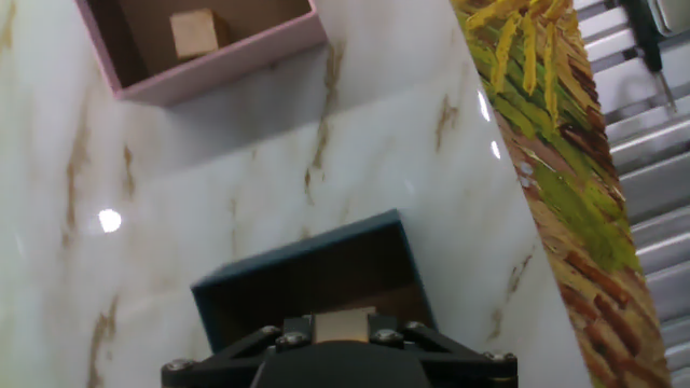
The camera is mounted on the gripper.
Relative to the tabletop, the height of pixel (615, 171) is 0.000 metres.
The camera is 0.382 metres above the tabletop.
